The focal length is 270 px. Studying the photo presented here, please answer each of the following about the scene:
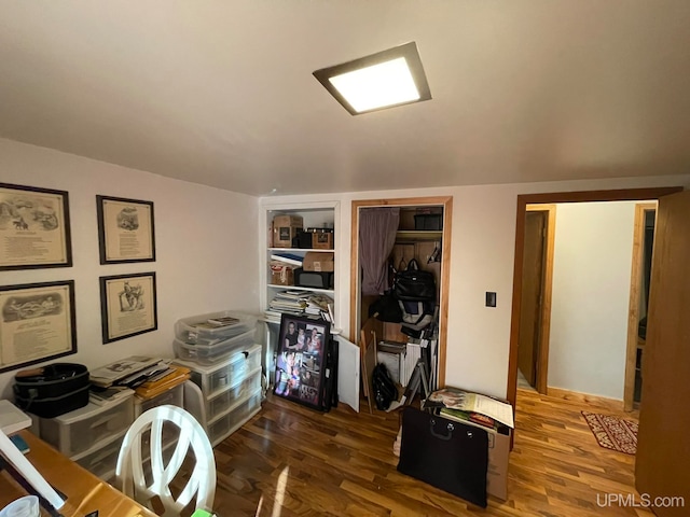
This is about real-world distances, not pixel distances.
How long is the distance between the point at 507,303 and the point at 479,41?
1.95 metres

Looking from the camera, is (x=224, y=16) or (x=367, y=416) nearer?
(x=224, y=16)

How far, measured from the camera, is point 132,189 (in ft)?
6.26

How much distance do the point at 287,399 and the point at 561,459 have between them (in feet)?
7.63

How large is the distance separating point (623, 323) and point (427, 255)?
196 centimetres

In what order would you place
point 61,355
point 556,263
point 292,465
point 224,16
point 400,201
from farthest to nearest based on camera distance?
1. point 556,263
2. point 400,201
3. point 292,465
4. point 61,355
5. point 224,16

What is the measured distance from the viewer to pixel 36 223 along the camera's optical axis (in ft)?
4.86

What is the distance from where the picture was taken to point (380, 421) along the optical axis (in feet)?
8.16

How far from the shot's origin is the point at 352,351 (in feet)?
8.33

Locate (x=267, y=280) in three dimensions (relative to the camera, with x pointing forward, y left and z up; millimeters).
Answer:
(3094, 875, -251)

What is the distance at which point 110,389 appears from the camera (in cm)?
160

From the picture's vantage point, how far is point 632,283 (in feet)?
8.56

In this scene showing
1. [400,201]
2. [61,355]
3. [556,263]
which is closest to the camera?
[61,355]

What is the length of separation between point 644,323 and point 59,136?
475 cm

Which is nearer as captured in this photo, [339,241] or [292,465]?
[292,465]

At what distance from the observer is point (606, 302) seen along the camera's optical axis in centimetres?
270

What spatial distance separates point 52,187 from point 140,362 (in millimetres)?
1187

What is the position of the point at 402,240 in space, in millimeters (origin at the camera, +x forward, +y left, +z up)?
(3027, -641, 198)

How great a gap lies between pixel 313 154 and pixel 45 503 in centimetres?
170

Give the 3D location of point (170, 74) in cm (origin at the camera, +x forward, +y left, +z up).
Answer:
(80, 51, 54)

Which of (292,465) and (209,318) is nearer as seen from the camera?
(292,465)

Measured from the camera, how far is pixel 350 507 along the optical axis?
5.41ft

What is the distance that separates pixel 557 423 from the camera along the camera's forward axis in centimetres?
247
